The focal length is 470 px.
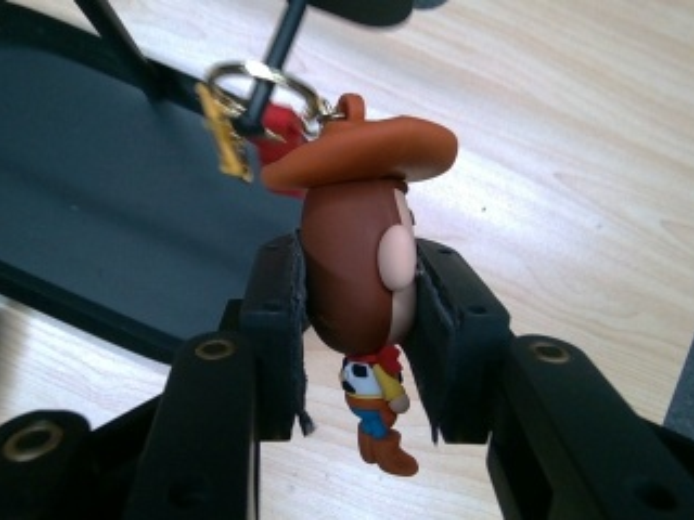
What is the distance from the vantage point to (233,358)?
72 mm

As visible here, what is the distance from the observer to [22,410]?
27.0 cm

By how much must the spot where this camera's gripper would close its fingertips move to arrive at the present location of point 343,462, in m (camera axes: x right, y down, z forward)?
(-0.004, 0.116, 0.175)

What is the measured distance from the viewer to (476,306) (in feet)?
0.26

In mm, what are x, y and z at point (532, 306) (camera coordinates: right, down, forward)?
(116, 29, 304)

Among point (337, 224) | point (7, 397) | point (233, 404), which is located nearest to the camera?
point (233, 404)

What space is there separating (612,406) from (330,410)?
0.24 meters

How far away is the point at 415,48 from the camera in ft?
0.99

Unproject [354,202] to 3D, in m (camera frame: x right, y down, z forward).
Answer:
(0.001, -0.012, 0.096)

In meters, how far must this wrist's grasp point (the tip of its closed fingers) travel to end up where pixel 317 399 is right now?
0.19

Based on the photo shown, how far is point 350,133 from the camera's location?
0.09 meters

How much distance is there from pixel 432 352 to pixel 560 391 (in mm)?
24

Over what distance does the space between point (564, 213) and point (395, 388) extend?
0.25 metres

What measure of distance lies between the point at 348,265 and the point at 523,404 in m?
0.04

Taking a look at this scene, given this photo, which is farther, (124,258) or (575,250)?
(575,250)

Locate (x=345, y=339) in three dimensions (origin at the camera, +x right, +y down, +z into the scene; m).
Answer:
(0.000, 0.016, 0.096)

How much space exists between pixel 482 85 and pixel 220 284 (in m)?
0.21

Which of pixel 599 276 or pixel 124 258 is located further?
pixel 599 276

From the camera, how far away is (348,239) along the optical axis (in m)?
0.09

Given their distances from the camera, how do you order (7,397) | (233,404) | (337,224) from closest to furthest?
(233,404), (337,224), (7,397)

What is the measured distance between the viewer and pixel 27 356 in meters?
0.27

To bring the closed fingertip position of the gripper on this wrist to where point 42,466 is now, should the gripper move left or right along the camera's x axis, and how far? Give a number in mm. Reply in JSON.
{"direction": "left", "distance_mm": 37}

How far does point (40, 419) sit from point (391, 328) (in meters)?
0.06

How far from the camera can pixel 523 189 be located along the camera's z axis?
1.006ft

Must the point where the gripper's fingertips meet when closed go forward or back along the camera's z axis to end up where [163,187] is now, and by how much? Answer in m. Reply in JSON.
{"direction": "forward", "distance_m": 0.169}

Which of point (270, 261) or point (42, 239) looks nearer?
point (270, 261)

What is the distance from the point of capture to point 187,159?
11.16 inches
